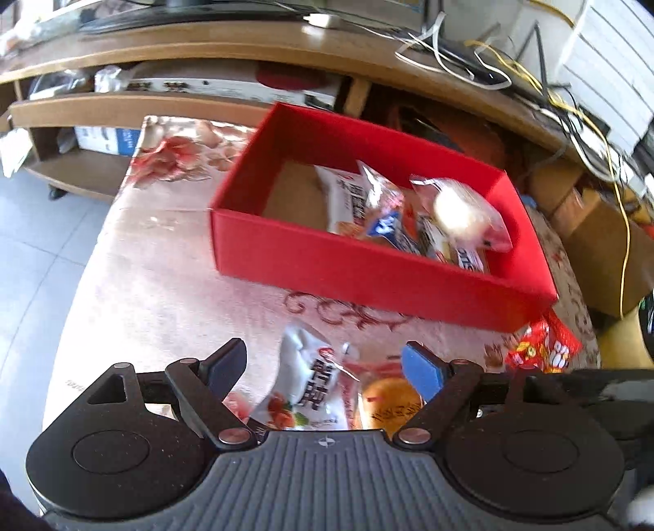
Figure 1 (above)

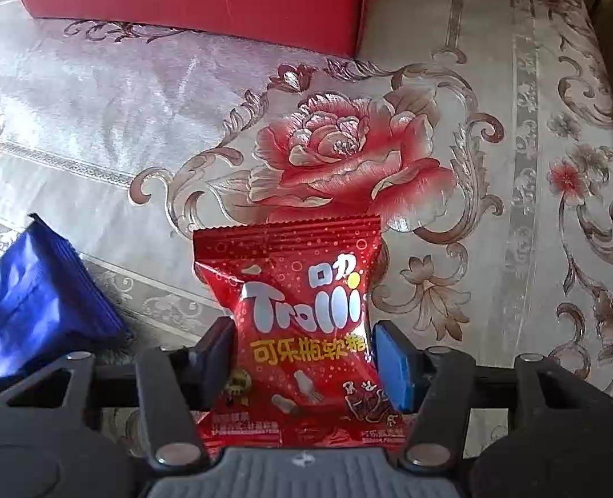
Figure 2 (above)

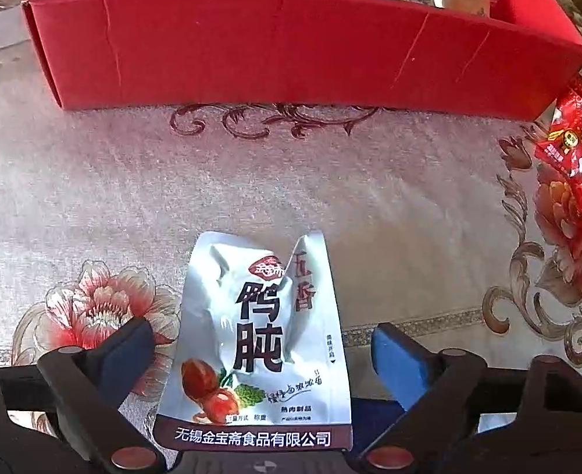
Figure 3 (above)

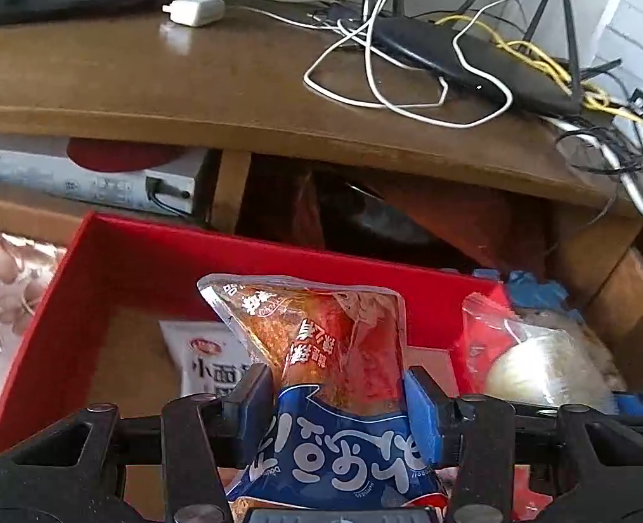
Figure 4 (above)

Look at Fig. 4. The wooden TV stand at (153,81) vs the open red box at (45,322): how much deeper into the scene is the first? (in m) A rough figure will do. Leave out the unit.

0.08

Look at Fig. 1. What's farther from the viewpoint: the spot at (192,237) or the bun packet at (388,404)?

spot at (192,237)

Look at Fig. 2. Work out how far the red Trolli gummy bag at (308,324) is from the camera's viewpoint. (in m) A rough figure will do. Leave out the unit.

0.12

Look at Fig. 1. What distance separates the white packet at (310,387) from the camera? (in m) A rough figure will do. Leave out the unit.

0.18

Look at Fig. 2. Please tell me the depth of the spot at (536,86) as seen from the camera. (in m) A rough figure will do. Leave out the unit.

0.22

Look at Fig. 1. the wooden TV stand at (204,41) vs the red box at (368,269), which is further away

wooden TV stand

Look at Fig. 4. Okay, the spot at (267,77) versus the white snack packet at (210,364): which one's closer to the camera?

white snack packet at (210,364)

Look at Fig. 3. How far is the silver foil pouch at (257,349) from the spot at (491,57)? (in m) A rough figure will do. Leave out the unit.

0.18

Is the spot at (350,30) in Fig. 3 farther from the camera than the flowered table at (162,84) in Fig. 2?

no

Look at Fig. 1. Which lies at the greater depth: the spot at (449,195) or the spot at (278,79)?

spot at (278,79)

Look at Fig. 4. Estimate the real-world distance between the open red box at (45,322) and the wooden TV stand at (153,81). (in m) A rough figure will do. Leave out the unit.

0.17

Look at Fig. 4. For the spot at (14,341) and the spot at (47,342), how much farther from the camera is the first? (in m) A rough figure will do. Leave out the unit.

0.05

